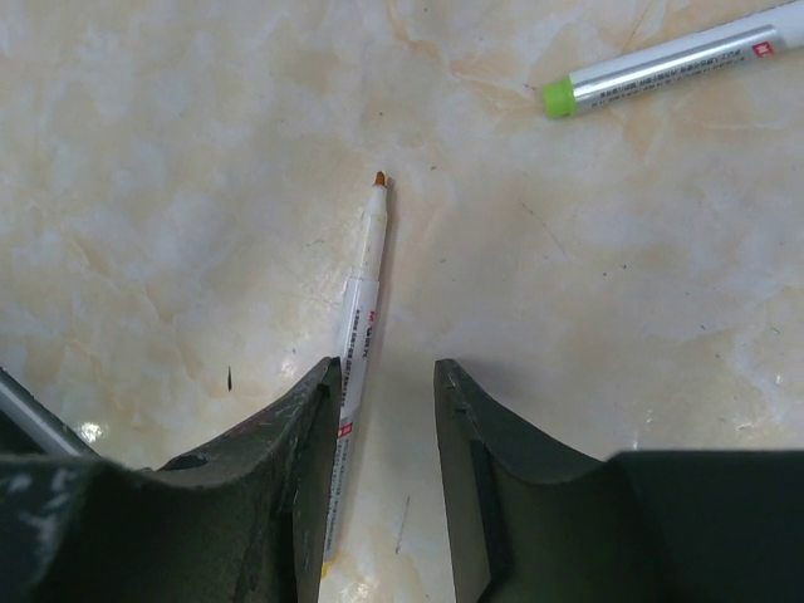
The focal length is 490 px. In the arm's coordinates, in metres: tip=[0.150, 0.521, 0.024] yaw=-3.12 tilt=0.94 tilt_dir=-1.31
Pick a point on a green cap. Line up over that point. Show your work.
Green cap: pixel (557, 94)
Where the gripper would land: (398, 369)
Error right in the picture ~ 0.049 m
Error up in the picture ~ 0.078 m
Picture right, in the arm's axes = (cos(yaw), sin(yaw)) = (cos(-3.12), sin(-3.12)) = (-1.000, -0.022)
Picture up, in the arm's axes = (-sin(yaw), cos(yaw)) = (0.022, -1.000)
Move = error right * picture right + error up * picture up = 0.049 * (-1.000, -0.022) + 0.078 * (0.022, -1.000) = (-0.047, -0.079) m
Goal = tip + move = (0.150, 0.521) + (-0.047, -0.079) = (0.103, 0.442) m
Distance to move = sqrt((-0.047)**2 + (-0.079)**2) = 0.092 m
Lined up before moving (within 0.02 m)? 0.092 >= 0.02, so no
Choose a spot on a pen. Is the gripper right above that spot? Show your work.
Pen: pixel (758, 37)
Where the gripper would land: (398, 369)
Error right in the picture ~ 0.095 m
Error up in the picture ~ 0.085 m
Picture right, in the arm's axes = (cos(yaw), sin(yaw)) = (cos(-3.12), sin(-3.12)) = (-1.000, -0.022)
Picture up, in the arm's axes = (-sin(yaw), cos(yaw)) = (0.022, -1.000)
Move = error right * picture right + error up * picture up = 0.095 * (-1.000, -0.022) + 0.085 * (0.022, -1.000) = (-0.093, -0.087) m
Goal = tip + move = (0.150, 0.521) + (-0.093, -0.087) = (0.057, 0.434) m
Distance to move = sqrt((-0.093)**2 + (-0.087)**2) = 0.127 m
Lined up (within 0.02 m)? 0.127 >= 0.02, so no
